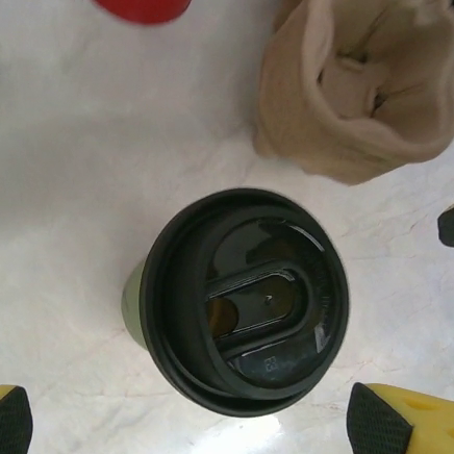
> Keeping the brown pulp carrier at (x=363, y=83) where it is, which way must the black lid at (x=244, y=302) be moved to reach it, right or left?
right
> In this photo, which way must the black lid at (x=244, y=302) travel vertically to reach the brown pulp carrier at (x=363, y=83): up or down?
up
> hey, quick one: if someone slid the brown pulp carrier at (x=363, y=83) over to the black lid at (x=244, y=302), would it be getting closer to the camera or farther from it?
closer
